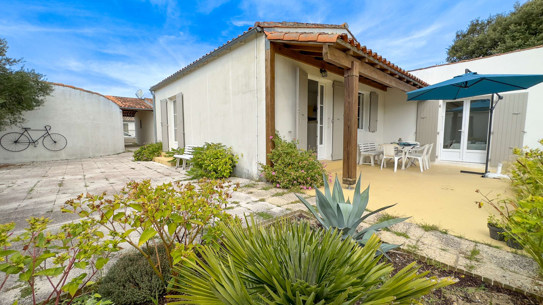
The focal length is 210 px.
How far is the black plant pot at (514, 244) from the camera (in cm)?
179.9
